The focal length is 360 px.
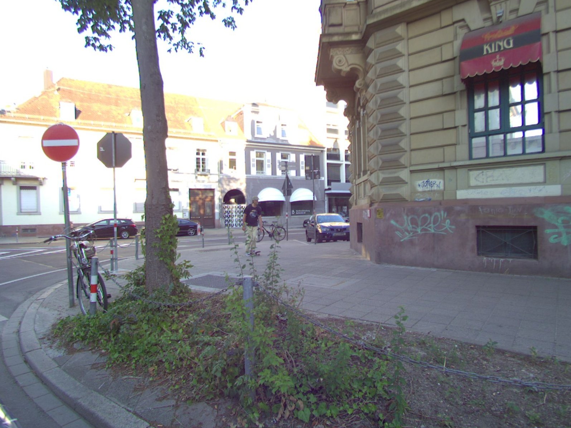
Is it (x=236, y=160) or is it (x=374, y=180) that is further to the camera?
(x=236, y=160)

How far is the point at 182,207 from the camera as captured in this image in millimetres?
31564

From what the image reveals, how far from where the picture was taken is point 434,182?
23.9 feet

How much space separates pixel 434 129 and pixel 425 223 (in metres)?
1.82

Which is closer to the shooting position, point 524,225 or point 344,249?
point 524,225

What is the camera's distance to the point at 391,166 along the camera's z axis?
7617mm

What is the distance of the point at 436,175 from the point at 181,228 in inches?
201

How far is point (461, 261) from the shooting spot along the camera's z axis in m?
6.83

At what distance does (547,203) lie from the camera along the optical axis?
6028 mm

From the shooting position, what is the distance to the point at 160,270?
863 centimetres

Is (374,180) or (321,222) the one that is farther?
(321,222)

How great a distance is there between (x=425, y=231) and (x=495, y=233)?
114cm

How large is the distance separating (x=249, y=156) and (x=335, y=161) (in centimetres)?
1097

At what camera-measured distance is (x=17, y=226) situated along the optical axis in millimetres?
25070

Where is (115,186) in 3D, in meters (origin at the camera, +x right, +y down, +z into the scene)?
(-13.99, -2.22, 28.62)

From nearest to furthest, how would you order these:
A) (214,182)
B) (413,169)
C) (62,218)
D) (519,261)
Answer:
1. (519,261)
2. (413,169)
3. (62,218)
4. (214,182)

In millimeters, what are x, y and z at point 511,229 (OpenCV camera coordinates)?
(3935, 261, 6503)

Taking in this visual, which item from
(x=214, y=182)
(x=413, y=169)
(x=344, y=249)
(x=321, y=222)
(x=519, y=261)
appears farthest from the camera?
(x=214, y=182)

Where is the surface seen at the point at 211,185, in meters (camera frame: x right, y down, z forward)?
(-6.92, -2.58, 33.06)

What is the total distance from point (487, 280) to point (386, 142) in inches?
126

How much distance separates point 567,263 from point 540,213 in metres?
0.84

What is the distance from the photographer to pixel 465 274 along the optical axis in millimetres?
6549

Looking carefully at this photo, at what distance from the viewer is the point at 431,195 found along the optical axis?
730 cm
